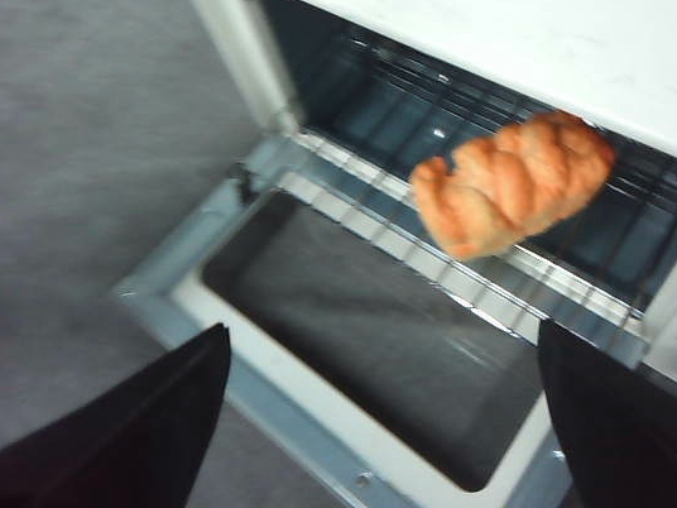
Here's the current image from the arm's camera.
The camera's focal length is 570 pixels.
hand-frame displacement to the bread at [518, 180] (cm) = 7 right, 2 down, 17 forward
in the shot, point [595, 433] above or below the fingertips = below
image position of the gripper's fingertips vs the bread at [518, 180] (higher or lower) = lower
